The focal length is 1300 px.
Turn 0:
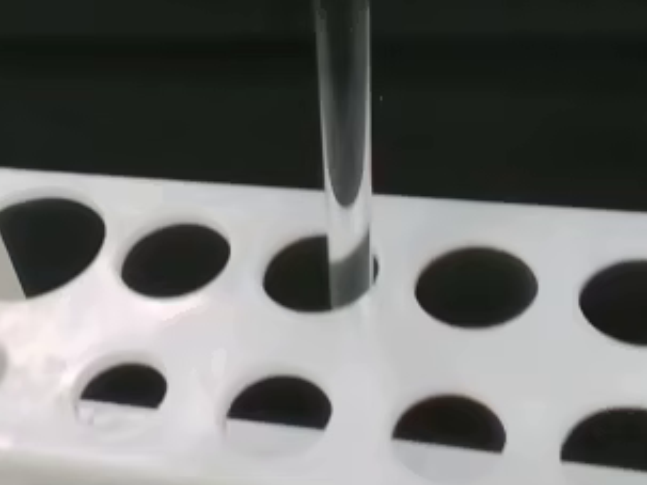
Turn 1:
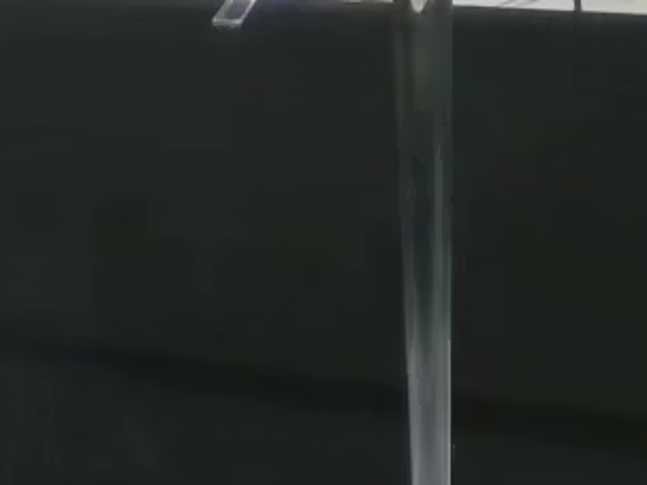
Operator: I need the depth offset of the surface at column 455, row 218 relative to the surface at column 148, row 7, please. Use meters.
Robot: -0.199
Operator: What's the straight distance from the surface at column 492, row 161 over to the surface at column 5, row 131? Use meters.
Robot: 0.255
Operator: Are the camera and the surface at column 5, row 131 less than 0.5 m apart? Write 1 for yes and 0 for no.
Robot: 0
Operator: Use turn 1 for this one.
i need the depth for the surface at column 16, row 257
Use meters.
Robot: 0.588
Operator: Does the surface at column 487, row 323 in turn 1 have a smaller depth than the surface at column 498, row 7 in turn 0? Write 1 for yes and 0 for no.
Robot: 0
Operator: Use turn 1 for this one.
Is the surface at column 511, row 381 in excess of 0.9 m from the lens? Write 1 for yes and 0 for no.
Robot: 0
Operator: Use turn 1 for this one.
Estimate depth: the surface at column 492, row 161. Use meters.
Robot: 0.638
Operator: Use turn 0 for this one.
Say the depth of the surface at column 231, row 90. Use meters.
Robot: 0.425
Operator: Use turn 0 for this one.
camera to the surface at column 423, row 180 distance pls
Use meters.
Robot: 0.385
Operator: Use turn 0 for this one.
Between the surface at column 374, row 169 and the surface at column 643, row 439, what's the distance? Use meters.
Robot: 0.122
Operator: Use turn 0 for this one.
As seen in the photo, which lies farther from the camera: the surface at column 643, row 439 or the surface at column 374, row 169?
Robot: surface at column 374, row 169
